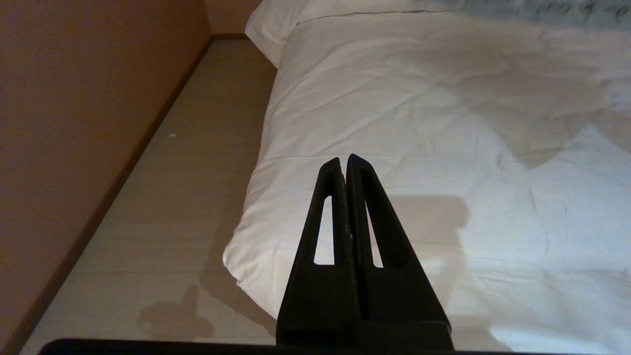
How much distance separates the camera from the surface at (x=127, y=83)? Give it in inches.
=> 51.5 inches
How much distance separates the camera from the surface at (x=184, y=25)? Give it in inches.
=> 72.1 inches
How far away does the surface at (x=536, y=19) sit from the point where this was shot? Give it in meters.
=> 0.949 meters
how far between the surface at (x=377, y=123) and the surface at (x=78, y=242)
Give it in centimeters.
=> 106.7 centimeters
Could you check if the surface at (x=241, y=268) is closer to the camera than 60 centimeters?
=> Yes
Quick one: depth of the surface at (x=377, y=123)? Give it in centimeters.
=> 57.1 centimeters
